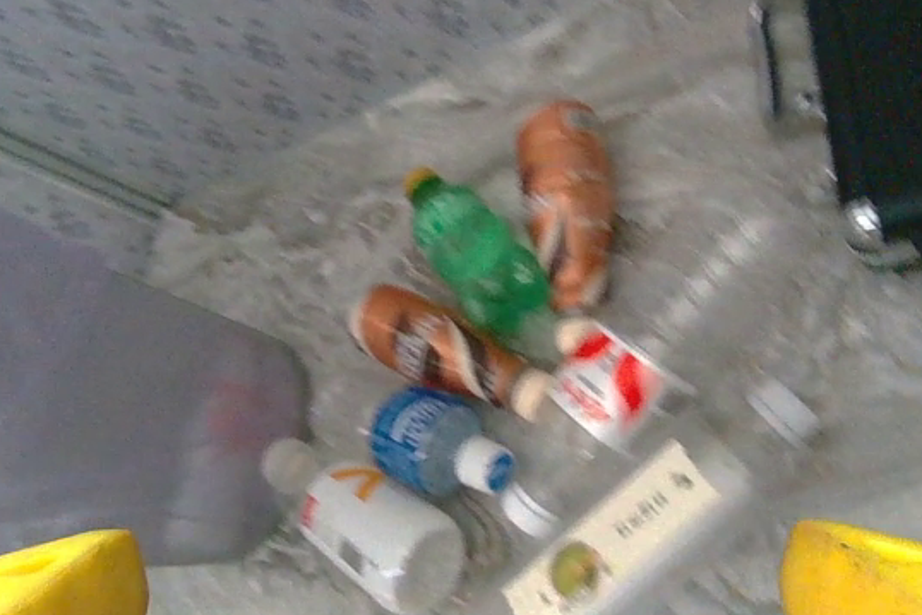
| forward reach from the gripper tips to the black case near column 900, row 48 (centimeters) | 25.7 |
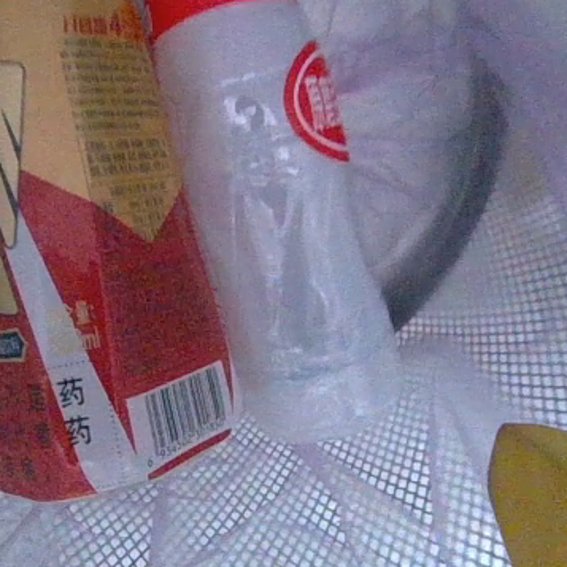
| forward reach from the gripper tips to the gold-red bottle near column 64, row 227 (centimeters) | 6.6 |
